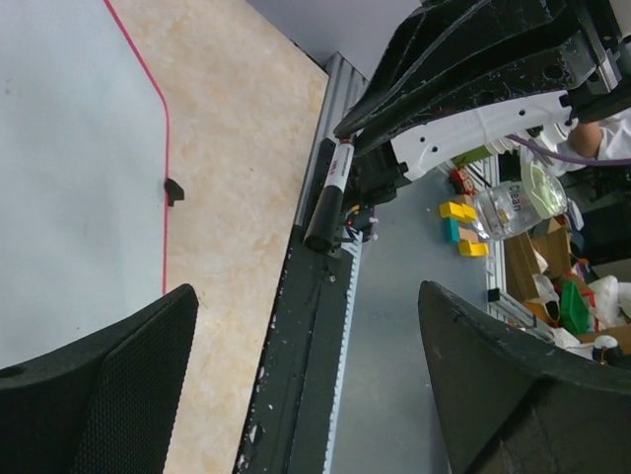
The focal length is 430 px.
the spot at (38, 123) depth beyond the spot at (566, 373) ... 0.17 m
estimated 3D distance, the spot at (302, 394) to the spot at (121, 124) ... 0.36 m
camera-to-spot at (302, 394) distance ... 0.52 m
the spot at (440, 171) depth value ... 0.94 m
farther from viewpoint the spot at (338, 377) vs the spot at (169, 261) ... The spot at (338, 377)
depth at the spot at (121, 124) ... 0.35 m
